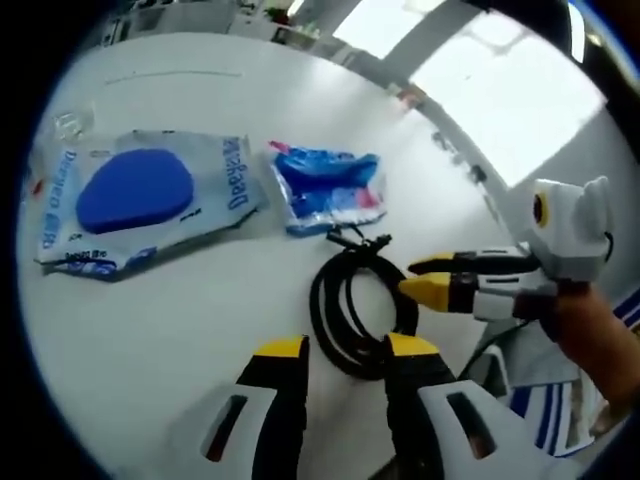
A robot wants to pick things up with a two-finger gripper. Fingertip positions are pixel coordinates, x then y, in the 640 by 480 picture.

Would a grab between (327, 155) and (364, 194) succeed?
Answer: Yes

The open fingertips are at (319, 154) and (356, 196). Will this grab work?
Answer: Yes

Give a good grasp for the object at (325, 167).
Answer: [[306, 155], [340, 199]]

